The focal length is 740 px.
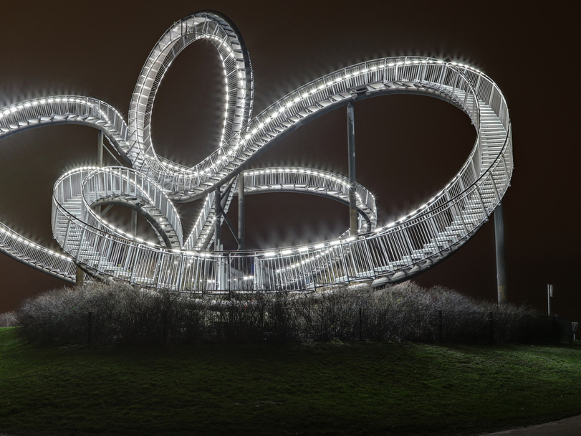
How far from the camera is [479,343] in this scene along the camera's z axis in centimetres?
2136

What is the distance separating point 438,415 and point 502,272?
1186cm

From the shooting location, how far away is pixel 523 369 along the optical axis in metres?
18.4

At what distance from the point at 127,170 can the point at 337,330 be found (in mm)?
16572

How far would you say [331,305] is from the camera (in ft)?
65.0

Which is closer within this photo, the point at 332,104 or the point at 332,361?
the point at 332,361

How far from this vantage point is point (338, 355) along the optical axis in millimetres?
17958

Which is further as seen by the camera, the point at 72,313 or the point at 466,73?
the point at 466,73

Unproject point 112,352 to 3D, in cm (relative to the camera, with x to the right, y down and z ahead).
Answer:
(-451, 343, 1840)

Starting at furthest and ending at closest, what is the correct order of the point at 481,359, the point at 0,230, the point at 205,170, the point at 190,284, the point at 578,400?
the point at 0,230, the point at 205,170, the point at 190,284, the point at 481,359, the point at 578,400

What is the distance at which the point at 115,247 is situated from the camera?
2476 centimetres

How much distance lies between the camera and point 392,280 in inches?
899

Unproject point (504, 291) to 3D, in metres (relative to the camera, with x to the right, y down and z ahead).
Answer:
(6.75, 2.34, 24.99)

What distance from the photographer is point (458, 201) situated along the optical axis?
2204 centimetres

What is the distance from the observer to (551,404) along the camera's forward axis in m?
15.4

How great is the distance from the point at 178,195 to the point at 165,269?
9.34 meters

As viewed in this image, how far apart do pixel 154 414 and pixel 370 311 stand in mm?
7540

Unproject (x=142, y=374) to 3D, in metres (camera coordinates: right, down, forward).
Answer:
(-3.31, 3.51, 16.26)

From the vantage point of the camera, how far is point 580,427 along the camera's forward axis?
1326 centimetres

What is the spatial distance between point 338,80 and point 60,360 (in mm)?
13488

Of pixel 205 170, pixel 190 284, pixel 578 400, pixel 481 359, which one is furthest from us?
pixel 205 170

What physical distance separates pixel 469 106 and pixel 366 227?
11901 millimetres

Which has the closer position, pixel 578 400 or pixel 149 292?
pixel 578 400
